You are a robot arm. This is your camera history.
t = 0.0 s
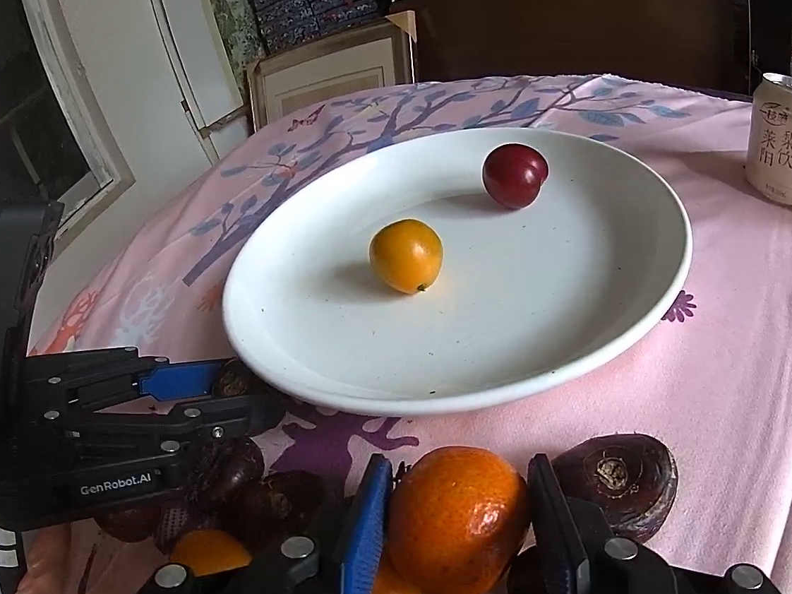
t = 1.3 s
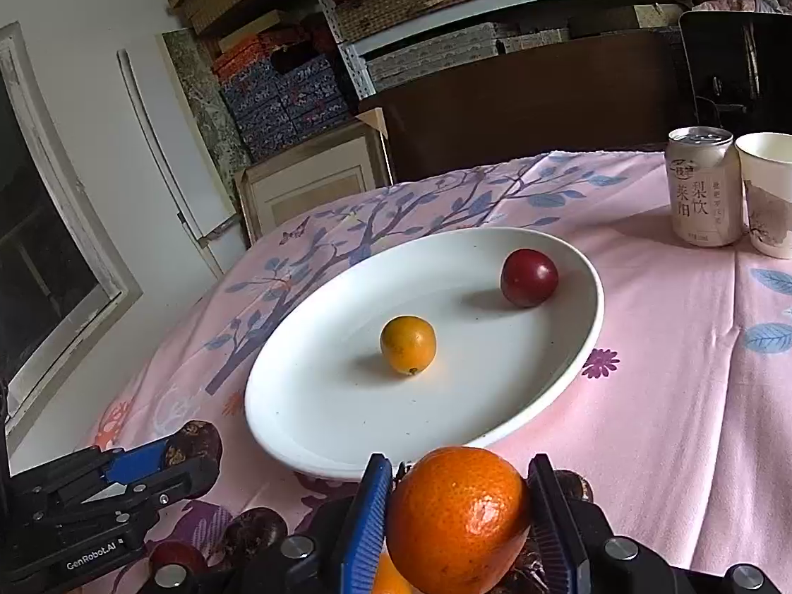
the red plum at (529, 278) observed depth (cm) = 28.9
